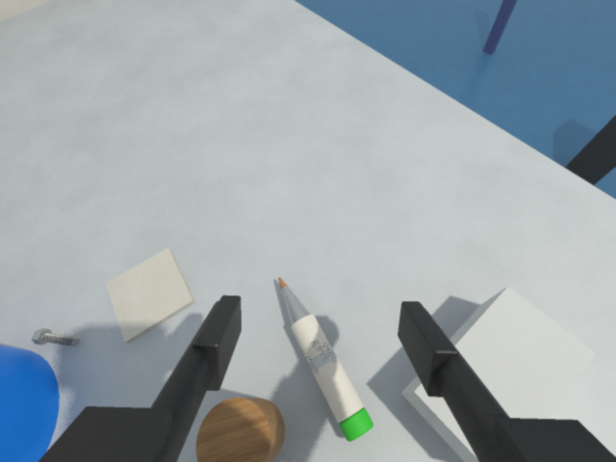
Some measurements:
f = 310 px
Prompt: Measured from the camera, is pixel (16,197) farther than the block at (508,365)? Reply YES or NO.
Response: YES

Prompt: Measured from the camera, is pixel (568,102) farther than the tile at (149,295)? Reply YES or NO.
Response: YES

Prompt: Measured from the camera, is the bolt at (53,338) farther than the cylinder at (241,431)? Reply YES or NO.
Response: YES

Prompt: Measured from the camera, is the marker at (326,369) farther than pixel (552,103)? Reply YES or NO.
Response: NO

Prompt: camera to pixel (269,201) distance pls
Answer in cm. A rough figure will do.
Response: 26 centimetres.

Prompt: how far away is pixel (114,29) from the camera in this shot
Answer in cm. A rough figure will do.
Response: About 42 centimetres from the camera.

